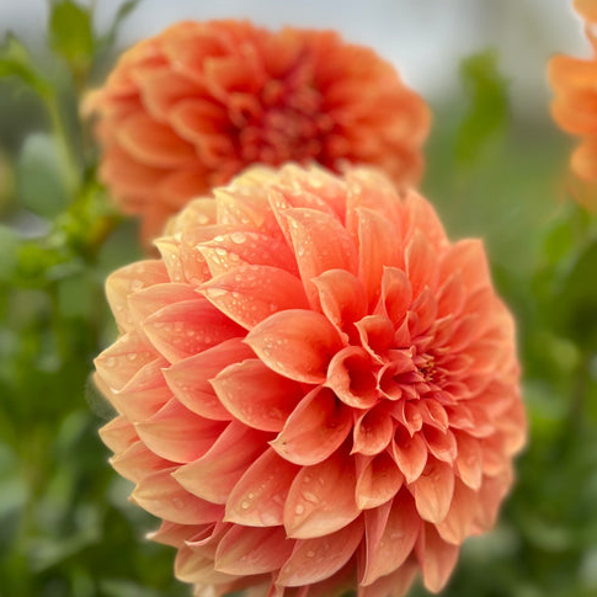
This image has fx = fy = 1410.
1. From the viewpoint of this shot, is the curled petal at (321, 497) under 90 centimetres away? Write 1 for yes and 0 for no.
1
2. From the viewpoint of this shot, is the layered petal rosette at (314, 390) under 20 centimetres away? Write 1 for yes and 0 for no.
0
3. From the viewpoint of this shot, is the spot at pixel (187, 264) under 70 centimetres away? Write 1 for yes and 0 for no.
1
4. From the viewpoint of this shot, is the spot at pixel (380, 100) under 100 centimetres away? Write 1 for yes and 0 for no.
1
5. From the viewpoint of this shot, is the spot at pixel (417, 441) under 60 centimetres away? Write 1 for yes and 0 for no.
1
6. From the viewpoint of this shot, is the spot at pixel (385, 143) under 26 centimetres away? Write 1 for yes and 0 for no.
0
